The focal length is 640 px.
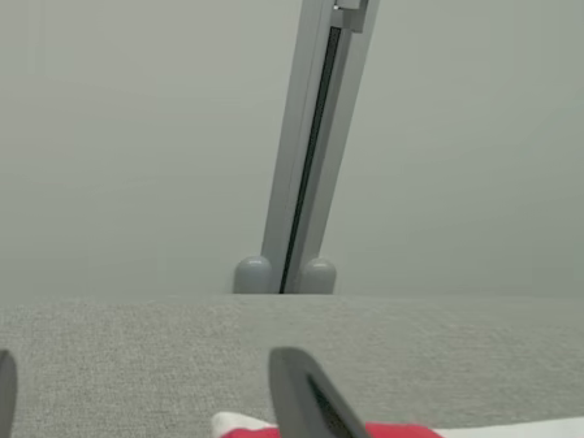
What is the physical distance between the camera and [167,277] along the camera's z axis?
0.690 meters

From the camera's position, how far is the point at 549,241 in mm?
796

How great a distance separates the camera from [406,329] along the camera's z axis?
0.356 m

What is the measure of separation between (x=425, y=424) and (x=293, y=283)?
0.486 m

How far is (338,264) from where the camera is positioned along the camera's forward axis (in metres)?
0.744

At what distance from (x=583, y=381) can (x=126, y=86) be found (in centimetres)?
44.8

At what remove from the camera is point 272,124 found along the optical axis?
0.657 meters

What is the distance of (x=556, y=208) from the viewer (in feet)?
2.550

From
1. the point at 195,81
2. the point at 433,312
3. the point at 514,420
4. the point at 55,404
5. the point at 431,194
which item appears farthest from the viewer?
the point at 431,194

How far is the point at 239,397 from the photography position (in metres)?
0.263

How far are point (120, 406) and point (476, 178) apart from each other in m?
0.570

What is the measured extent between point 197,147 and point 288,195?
113mm

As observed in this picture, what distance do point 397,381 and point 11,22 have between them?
0.459m

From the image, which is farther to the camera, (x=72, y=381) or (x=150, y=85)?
(x=150, y=85)

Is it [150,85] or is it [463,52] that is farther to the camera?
[463,52]

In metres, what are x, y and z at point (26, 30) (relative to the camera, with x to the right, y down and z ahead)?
(-0.231, -0.167, 0.557)

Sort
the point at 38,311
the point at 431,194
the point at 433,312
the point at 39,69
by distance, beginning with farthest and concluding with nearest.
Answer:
the point at 431,194 > the point at 39,69 > the point at 433,312 > the point at 38,311

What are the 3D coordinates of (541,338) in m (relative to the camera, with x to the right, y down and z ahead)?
(0.131, 0.065, 0.365)

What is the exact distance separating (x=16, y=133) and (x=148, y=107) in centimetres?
12.8

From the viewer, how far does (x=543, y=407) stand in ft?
0.957

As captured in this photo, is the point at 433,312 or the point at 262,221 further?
the point at 262,221

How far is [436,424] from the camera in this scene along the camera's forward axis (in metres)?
0.265

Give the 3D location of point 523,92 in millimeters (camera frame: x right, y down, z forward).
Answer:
(221, -120, 709)
